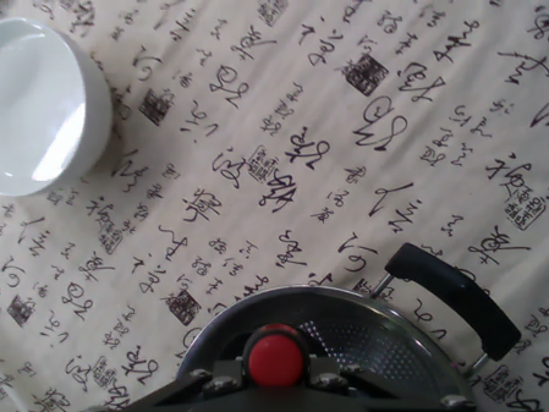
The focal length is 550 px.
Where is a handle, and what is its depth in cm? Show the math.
Pixel: (412, 264)
Edge pixels: (399, 250), (513, 345)
Apparent span = √((513 − 399)² + (345 − 250)²) = 148 px
Real span ≈ 10.2 cm
Depth = focal length × real span ÷ apparent span = 550 × 10.2 ÷ 148 = 37.9 cm
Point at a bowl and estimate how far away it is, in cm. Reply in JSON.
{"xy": [29, 108], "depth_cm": 63.2}
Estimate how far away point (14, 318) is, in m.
0.691
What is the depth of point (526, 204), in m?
0.481
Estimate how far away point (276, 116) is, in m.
0.557
